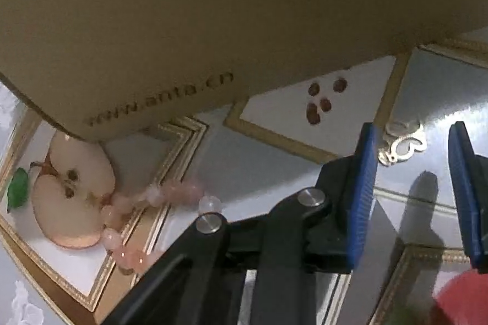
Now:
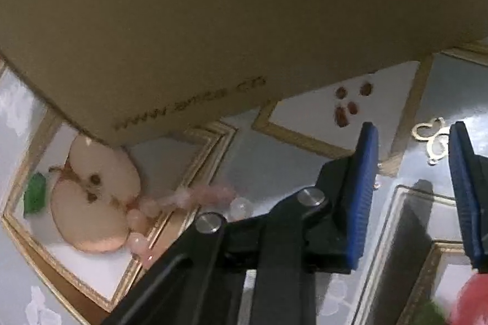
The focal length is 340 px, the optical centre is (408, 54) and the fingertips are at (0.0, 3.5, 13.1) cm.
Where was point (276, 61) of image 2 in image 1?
[246, 56]
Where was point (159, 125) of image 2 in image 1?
[133, 121]
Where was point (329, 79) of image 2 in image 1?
[302, 75]
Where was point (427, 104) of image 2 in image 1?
[404, 102]
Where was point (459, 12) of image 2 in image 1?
[437, 6]
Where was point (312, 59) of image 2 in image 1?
[284, 53]
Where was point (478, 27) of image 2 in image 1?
[460, 21]
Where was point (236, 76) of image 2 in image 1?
[205, 71]
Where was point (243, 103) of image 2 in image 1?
[215, 99]
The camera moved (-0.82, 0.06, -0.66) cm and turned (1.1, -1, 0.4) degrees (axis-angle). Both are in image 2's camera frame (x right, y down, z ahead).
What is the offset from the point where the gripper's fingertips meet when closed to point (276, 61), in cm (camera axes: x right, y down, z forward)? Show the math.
In image 1: (246, 56)
Lens distortion: too large to triangulate
Depth ≈ 12.3 cm
Right of the camera ≈ -5.1 cm
Down from the camera ≈ 0.3 cm
From the fingertips = (right, down, depth) − fingertips = (-5.1, 0.3, 12.3) − (0.0, 3.5, 13.1) = (-5.1, -3.2, -0.8) cm
Between the fingers? no
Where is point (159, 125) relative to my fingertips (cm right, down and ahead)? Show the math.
In image 1: (133, 121)
Lens distortion: too large to triangulate
Depth ≈ 11.8 cm
Right of the camera ≈ -11.0 cm
Down from the camera ≈ 3.1 cm
From the fingertips = (right, down, depth) − fingertips = (-11.0, 3.1, 11.8) − (0.0, 3.5, 13.1) = (-11.0, -0.4, -1.3) cm
Between the fingers? no
